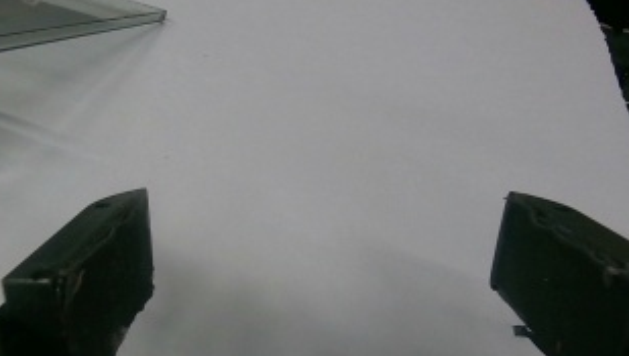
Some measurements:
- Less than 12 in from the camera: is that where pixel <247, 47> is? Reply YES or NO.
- YES
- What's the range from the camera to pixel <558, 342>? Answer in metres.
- about 0.079 m
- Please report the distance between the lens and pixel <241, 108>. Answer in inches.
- about 7.8 in
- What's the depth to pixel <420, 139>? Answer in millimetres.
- about 205 mm
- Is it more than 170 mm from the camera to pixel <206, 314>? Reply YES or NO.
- NO
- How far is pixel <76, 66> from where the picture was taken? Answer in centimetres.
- about 19.9 cm
